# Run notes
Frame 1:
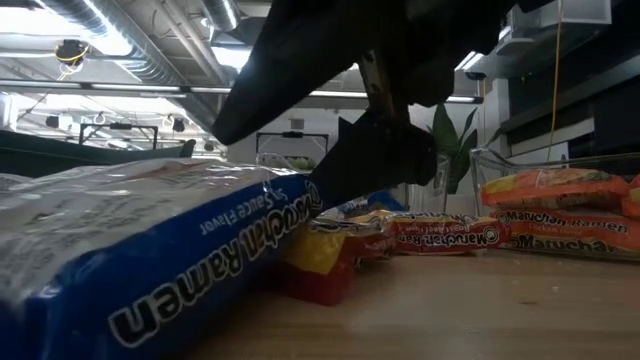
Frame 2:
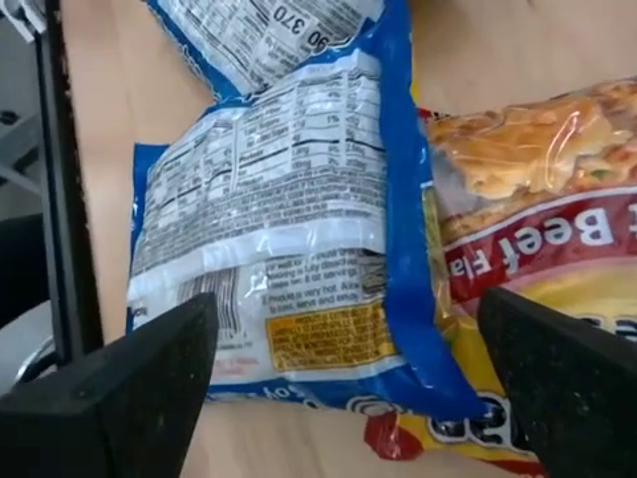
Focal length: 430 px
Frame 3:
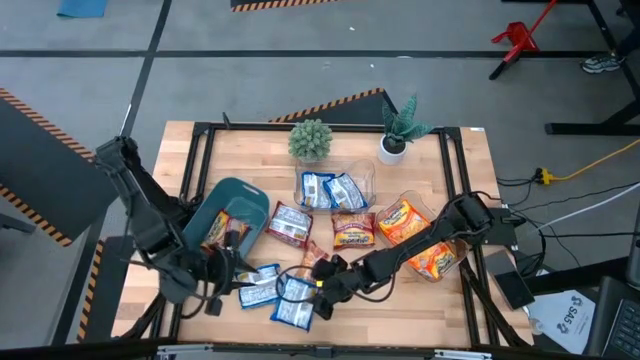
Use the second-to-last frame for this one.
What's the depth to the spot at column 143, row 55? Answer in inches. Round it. 9 inches
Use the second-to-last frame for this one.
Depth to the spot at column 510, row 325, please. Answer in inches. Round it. 4 inches
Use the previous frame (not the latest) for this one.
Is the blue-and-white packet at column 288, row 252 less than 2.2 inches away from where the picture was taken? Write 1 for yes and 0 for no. 0
